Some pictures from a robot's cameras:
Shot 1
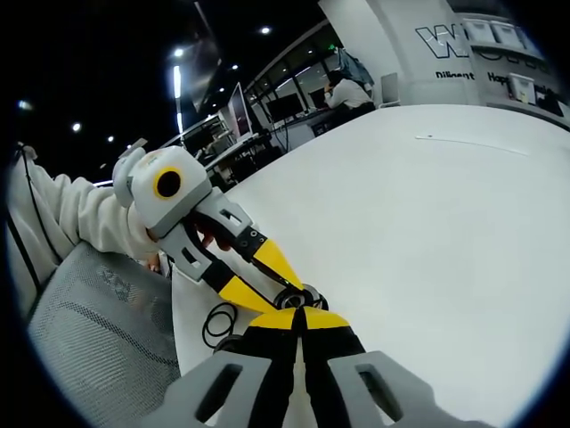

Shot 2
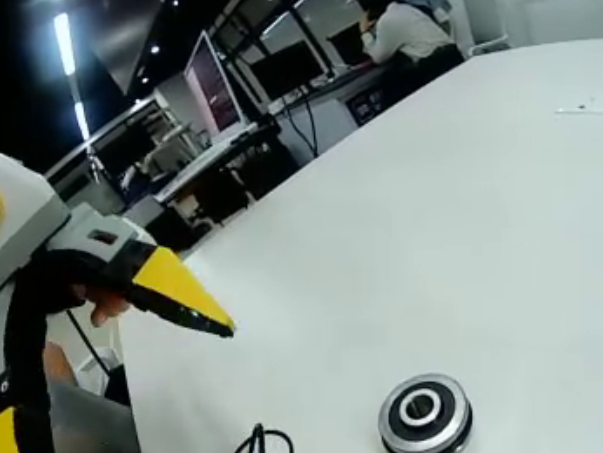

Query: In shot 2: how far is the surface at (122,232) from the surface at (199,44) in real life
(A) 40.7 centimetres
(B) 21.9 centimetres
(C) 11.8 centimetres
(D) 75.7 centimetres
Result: D
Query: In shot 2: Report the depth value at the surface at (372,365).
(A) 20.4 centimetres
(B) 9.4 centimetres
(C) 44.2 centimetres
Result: A
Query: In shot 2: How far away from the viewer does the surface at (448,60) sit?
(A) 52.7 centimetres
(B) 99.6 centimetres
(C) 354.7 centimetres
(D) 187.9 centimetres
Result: D
